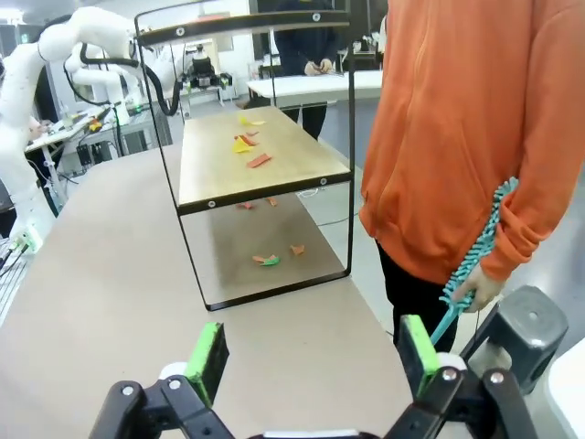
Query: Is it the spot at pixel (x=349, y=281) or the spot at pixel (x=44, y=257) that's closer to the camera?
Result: spot at pixel (x=349, y=281)
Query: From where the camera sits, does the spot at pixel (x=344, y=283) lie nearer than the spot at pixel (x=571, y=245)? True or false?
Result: True.
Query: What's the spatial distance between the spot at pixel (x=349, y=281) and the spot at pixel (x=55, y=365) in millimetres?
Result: 448
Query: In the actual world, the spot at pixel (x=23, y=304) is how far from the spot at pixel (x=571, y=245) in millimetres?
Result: 2747
